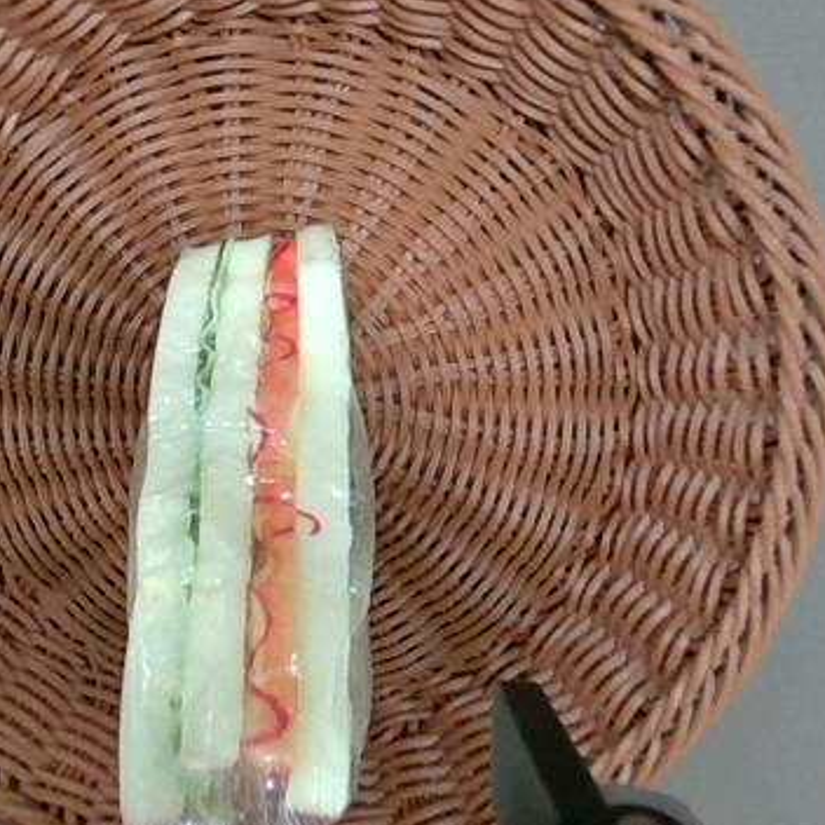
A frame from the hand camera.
### Is it necessary for the reddish-brown wicker basket at (598, 298) to move right to become aligned with the motionless gripper? Write 1 for yes and 0 for no.
0

### Is the wedge sandwich sitting within 3.1 cm of the gripper's centerline? Write 1 for yes and 0 for no.
1

### fingertips past the reddish-brown wicker basket at (598, 298) after moving the gripper 6 cm forward? Write 1 for yes and 0 for no.
0

### Quick check: if the gripper pushes 10 cm straight ahead, do the fingertips go beyond the wedge sandwich? Write 1 for yes and 0 for no.
1

